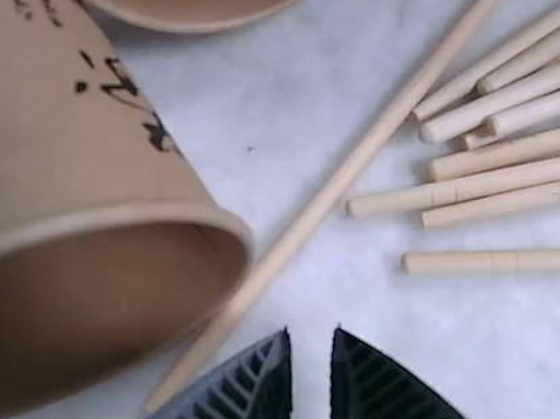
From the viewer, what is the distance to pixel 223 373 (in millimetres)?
109

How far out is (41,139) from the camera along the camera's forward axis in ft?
0.29

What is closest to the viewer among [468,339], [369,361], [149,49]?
[369,361]

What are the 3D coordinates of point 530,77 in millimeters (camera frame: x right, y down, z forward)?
(57, -30, 136)

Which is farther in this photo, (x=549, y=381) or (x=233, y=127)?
(x=233, y=127)

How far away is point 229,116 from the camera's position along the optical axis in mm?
154

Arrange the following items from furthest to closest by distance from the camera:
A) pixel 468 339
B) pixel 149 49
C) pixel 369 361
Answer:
1. pixel 149 49
2. pixel 468 339
3. pixel 369 361

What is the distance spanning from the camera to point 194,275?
0.14m

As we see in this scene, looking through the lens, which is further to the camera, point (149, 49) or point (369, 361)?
point (149, 49)

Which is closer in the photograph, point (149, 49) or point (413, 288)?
point (413, 288)

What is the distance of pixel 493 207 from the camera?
13.4 cm

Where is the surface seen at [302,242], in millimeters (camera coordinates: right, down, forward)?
(5, 8, 144)

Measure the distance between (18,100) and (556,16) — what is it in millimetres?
119

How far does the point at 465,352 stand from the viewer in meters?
0.13

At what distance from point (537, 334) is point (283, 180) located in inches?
2.71

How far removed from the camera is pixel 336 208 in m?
0.15

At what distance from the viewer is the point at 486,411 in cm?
13.1

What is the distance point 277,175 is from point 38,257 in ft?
0.19

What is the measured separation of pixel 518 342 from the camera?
13.3cm

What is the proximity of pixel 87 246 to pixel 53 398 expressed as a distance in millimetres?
34

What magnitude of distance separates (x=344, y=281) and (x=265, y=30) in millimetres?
67

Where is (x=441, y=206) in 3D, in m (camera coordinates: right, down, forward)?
(0.037, -0.001, 0.139)
